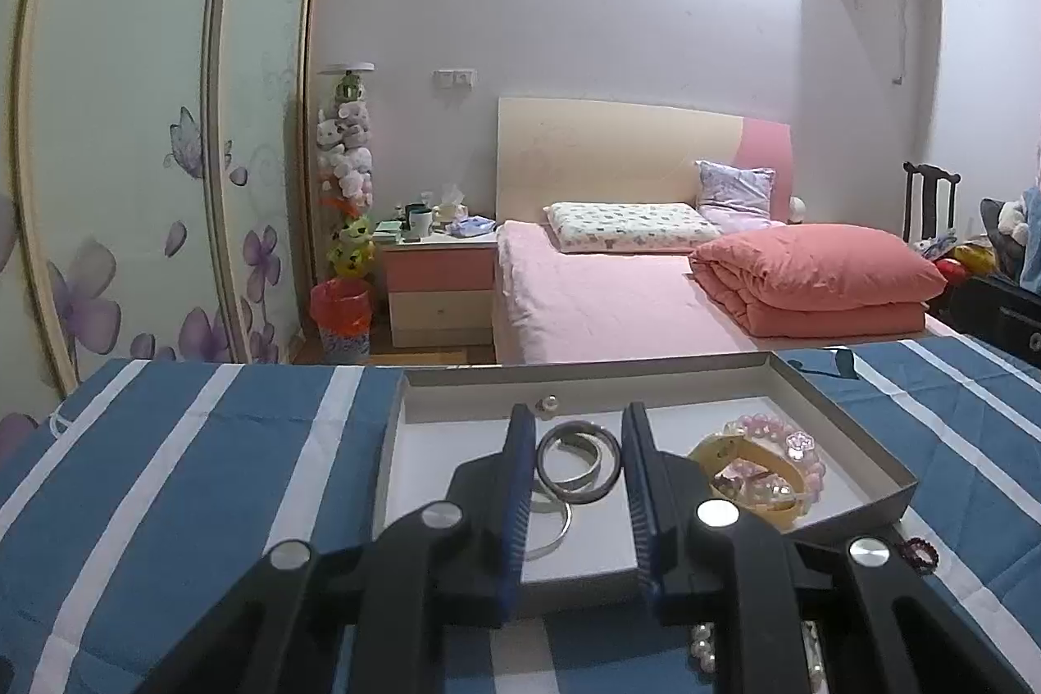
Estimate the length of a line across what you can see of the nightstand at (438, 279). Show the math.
True size ≈ 46.0 cm
Edges: (437, 233), (440, 346)
Size in the image = √((440 − 437)² + (346 − 233)²) = 113 px
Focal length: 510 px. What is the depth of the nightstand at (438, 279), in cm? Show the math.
Distance = focal length × true size / size in the image = 510 × 46.0 / 113 = 207.6 cm
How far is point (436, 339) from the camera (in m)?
2.00
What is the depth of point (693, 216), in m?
2.10
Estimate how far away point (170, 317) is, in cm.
95.3
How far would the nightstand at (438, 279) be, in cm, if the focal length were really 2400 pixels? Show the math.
Distance = focal length × true size / size in the image = 2400 × 46.0 / 113 = 977.0 cm
